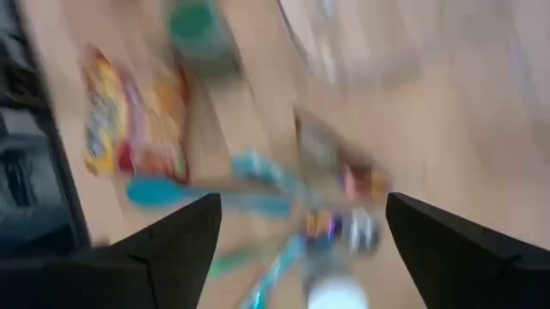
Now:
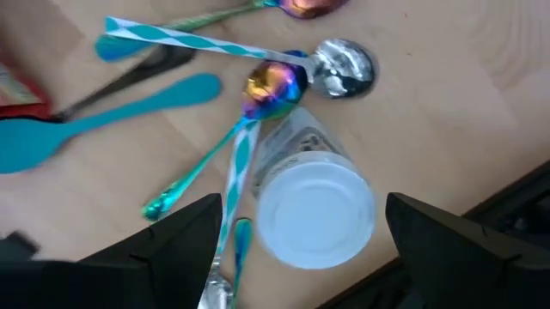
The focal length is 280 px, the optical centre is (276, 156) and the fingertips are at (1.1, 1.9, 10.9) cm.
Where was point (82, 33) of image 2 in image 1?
[227, 151]
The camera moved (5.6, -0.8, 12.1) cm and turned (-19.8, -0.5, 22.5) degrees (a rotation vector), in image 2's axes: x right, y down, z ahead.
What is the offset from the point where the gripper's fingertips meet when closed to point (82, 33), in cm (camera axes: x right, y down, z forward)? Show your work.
Match in image 1: (227, 151)
Lens distortion: small
Corrected for the turn = (227, 151) rotated by (19.8, 0.5, -22.5) degrees = (209, 73)
Parallax in x = 209 - 82 = 127 px
Pixels from centre = 209 - 276 = -67 px
Depth = (focal length × move right - pixels from centre × move ahead) / parallax = (280 × 5.6 - (-67) × 12.1) / 127 = (1568 - (-810.7)) / 127 = 2378.7 / 127 = 18.7 cm
Right of the camera ≈ -13.2 cm
Down from the camera ≈ -8.3 cm
From the fingertips = (right, down, depth) - fingertips = (-13.2, -8.3, 18.7) - (1.1, 1.9, 10.9) = (-14.3, -10.2, 7.8) cm
Is that point where the fingertips would close? no
